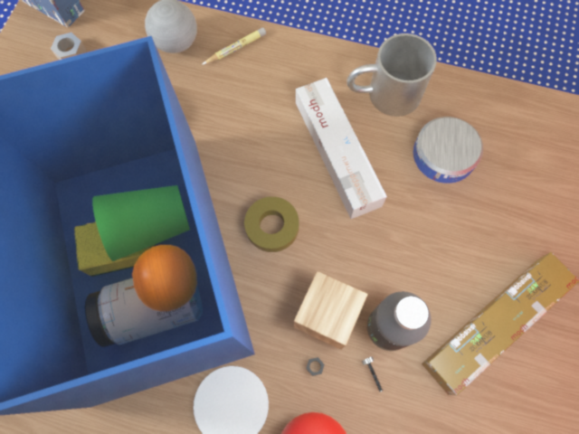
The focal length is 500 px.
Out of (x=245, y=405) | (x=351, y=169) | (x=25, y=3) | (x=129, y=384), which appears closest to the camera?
(x=129, y=384)

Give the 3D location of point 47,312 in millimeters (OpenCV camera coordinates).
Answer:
(-259, 102, 540)

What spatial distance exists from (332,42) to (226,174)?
0.846 feet

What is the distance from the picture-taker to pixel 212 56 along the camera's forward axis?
73.3cm

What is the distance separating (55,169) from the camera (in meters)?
0.649

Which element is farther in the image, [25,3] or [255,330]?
[25,3]

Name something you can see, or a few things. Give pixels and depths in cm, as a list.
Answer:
- ball [171, 25]: 68.5 cm
- box [339, 148]: 64.9 cm
- bottle [399, 321]: 49.4 cm
- mug [401, 64]: 70.9 cm

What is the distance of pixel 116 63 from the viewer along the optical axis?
1.655 ft

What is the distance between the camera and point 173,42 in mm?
698

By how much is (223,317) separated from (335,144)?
32.4 centimetres

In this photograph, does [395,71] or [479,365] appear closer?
[479,365]

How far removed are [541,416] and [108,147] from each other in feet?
2.002

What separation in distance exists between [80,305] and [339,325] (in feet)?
1.054

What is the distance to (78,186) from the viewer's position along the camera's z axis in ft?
2.219

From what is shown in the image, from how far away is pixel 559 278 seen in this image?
0.593 m

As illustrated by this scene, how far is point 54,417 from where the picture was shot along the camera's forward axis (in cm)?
58.6

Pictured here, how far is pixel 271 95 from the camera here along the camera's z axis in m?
0.721

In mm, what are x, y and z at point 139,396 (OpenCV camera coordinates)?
(-176, 211, 592)
